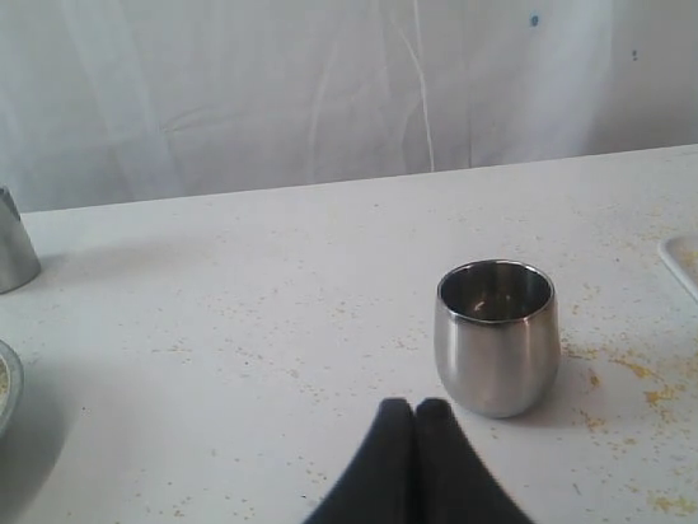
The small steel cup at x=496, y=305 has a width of 7.0 centimeters.
